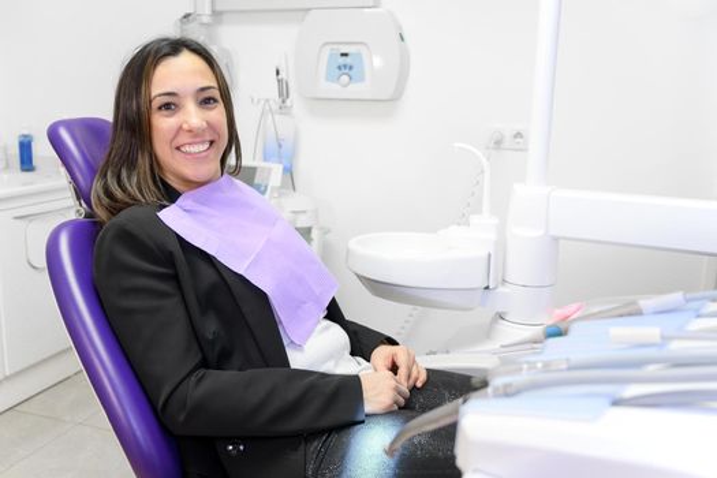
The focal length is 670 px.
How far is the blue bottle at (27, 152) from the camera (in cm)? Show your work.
Edges: (25, 133), (27, 172)
Real size ≈ 14.4 cm
Size in the image = √((27 − 25)² + (172 − 133)²) = 39 px
Depth = focal length × real size ÷ size in the image = 670 × 14.4 ÷ 39 = 247.4 cm
